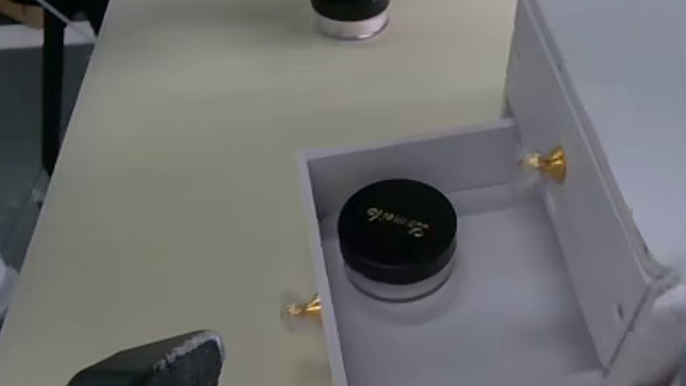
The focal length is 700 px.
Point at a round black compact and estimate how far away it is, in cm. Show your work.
Position in the image: (395, 222)
Edges: (396, 180), (396, 300)
Size in pixels = 300 - 180 = 120 px
True size: about 5.4 cm
Depth = focal length * true size / size in pixels = 700 * 5.4 / 120 = 31.5 cm
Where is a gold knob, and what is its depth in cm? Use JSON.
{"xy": [547, 163], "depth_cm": 25.6}
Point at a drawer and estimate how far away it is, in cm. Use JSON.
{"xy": [482, 369], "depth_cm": 29.1}
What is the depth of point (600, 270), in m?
0.23
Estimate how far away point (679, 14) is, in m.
0.27
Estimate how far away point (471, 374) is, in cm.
29.0
